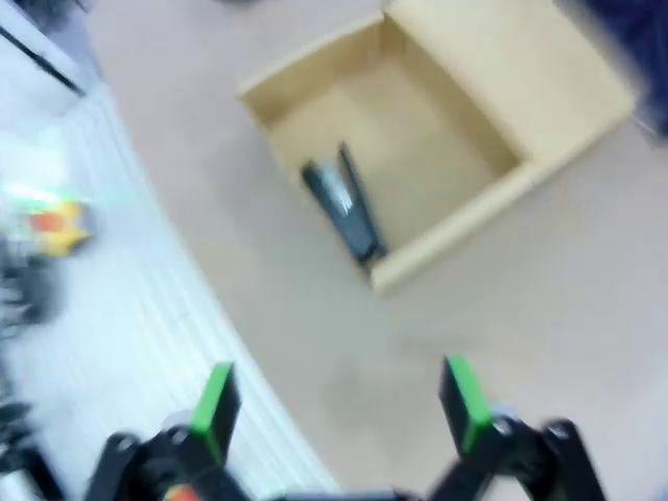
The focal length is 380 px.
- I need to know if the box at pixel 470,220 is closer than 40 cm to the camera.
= Yep.
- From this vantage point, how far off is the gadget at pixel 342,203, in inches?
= 14.9
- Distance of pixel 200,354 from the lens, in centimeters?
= 52.9
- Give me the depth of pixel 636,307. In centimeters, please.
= 34.7
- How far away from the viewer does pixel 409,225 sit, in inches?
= 15.3
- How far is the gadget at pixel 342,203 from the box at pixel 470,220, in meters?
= 0.134
